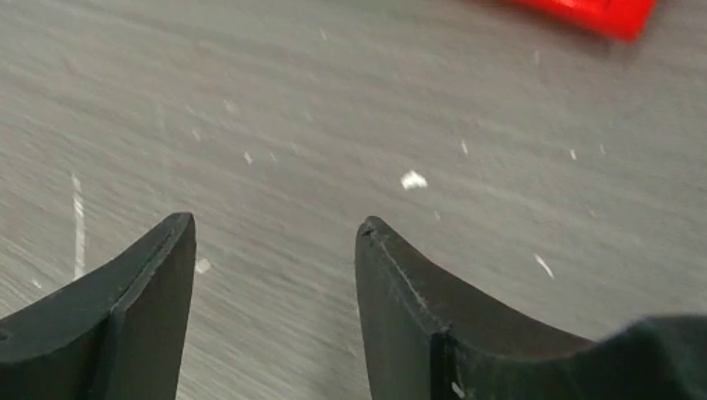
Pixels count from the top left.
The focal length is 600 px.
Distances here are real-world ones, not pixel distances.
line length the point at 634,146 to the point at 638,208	0.028 m
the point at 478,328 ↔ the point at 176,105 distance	0.270 m
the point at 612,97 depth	0.271 m
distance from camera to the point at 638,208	0.253 m
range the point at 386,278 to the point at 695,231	0.187 m
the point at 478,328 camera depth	0.082 m
